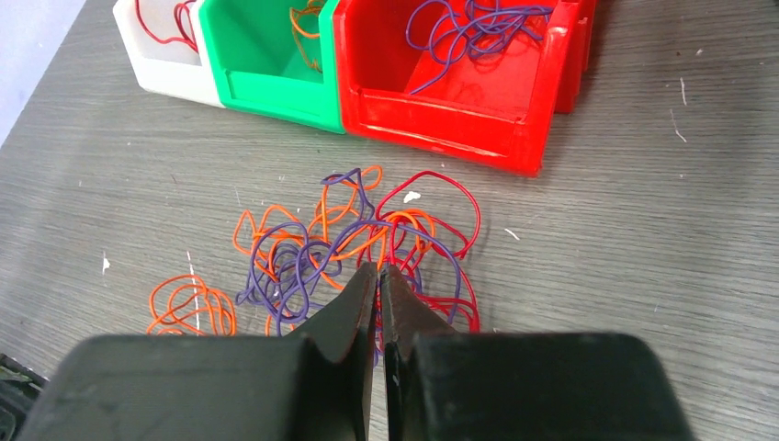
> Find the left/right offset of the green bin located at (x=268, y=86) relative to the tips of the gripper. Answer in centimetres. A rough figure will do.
Just about 8cm left.
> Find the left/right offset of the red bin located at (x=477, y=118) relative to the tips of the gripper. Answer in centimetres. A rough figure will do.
Just about 5cm right.
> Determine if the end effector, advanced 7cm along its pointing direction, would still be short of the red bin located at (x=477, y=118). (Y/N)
Y
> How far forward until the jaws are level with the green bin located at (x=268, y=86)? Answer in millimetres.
The green bin located at (x=268, y=86) is 165mm ahead.
